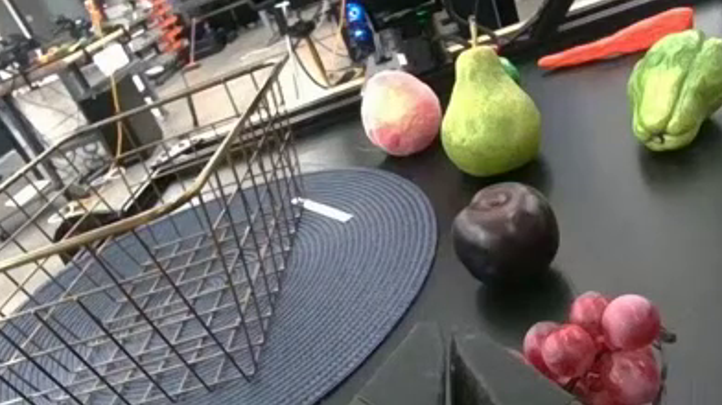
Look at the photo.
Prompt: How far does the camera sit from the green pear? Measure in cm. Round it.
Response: 39

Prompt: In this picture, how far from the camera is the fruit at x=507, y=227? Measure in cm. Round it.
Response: 30

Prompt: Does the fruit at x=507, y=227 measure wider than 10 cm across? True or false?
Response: false

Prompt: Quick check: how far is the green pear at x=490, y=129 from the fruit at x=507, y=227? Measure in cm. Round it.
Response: 12

